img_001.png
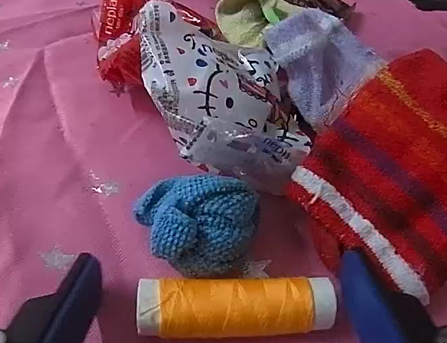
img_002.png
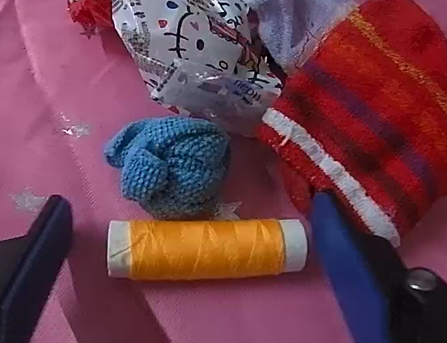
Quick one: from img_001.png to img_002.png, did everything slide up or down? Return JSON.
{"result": "up"}

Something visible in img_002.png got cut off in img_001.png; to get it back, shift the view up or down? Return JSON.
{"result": "down"}

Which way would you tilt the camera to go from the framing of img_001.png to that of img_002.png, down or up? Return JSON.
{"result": "down"}

